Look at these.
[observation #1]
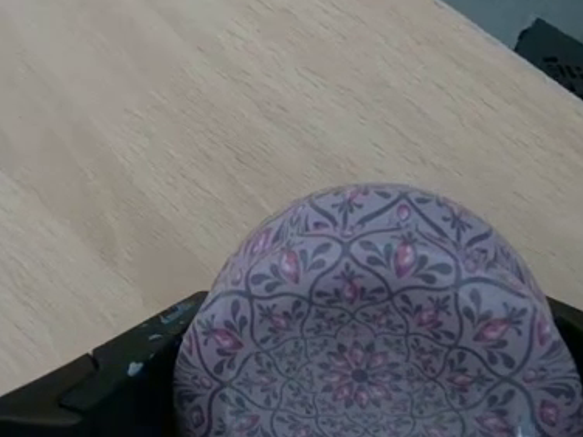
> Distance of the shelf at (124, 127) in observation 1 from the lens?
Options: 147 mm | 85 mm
147 mm
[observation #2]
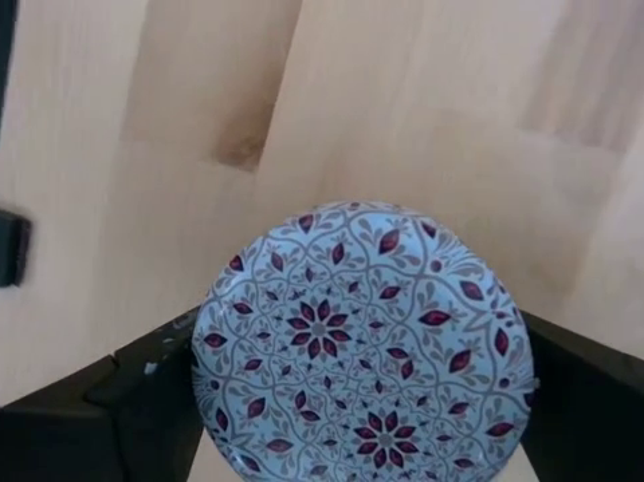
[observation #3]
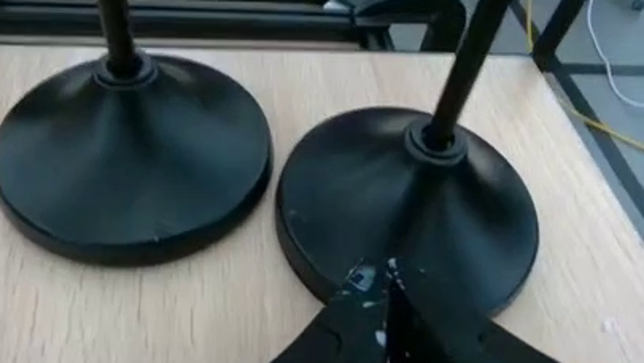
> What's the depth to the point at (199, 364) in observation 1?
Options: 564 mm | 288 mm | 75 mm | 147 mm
75 mm
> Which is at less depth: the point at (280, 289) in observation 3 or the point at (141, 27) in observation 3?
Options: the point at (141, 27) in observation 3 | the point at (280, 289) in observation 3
the point at (280, 289) in observation 3
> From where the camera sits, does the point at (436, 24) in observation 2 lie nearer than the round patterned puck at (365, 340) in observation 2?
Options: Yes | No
No
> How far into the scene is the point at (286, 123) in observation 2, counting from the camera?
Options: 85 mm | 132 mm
132 mm
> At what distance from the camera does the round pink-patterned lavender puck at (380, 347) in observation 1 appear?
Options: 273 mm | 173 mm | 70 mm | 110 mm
70 mm
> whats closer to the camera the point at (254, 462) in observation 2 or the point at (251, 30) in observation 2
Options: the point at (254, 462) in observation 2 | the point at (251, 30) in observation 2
the point at (254, 462) in observation 2
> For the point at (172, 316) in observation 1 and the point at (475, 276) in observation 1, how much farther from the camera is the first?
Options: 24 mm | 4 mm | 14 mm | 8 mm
24 mm
